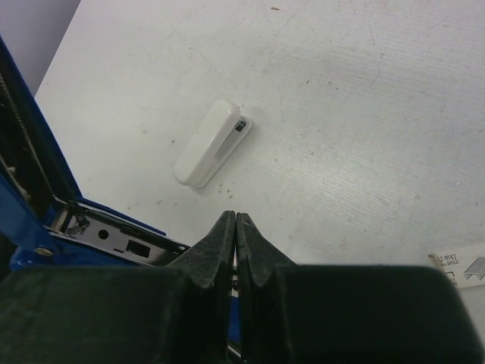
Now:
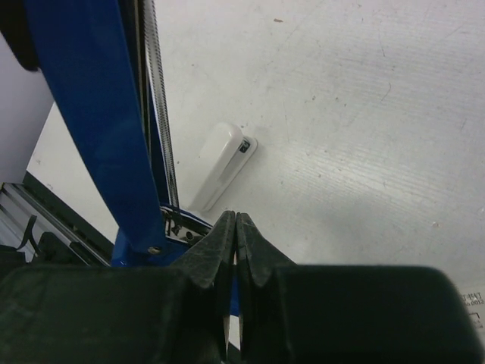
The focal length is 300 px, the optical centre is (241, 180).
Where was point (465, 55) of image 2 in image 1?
[446, 46]
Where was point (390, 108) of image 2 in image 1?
[378, 92]
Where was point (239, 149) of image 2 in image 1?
[235, 128]
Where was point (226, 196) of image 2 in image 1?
[222, 173]
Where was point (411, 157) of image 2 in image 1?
[397, 136]
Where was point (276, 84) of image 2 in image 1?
[272, 68]
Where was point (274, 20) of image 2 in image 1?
[271, 8]
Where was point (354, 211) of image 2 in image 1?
[343, 185]
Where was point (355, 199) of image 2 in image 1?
[345, 175]
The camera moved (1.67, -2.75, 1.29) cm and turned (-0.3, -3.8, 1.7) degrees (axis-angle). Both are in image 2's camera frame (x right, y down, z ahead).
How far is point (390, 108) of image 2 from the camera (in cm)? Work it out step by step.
Same point in image 1: (378, 92)
Lens distortion: small
With the camera's turn undone = (378, 92) rotated by (0.3, 3.8, -1.7) degrees = (400, 83)
Parallax in y = 83 - 108 = -25 px
Pixels from centre = 83 - 180 = -97 px
Depth = (focal length * move down - pixels from centre * move ahead) / parallax = (300 * (-2.75) - (-97) * 1.29) / (-25) = (-825 - (-125.13)) / (-25) = -699.87 / (-25) = 28.0 cm
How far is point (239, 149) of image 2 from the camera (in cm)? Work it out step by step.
Same point in image 1: (235, 128)
Lens distortion: small
With the camera's turn undone = (235, 128) rotated by (0.3, 3.8, -1.7) degrees = (253, 126)
Parallax in y = 126 - 149 = -23 px
Pixels from centre = 126 - 180 = -54 px
Depth = (focal length * move down - pixels from centre * move ahead) / parallax = (300 * (-2.75) - (-54) * 1.29) / (-23) = (-825 - (-69.66)) / (-23) = -755.34 / (-23) = 32.8 cm
